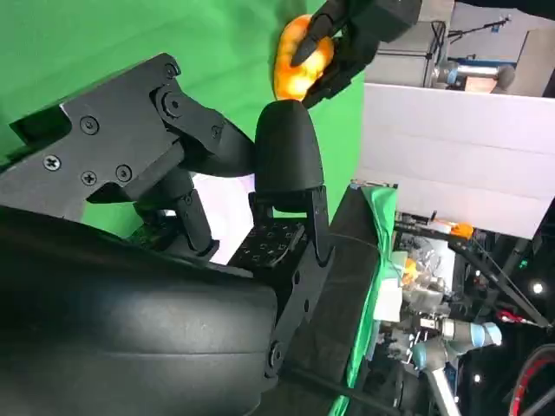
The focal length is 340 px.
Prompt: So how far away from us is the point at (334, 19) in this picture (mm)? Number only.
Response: 343

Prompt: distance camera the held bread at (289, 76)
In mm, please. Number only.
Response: 374

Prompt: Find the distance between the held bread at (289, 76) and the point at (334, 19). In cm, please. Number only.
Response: 7.2

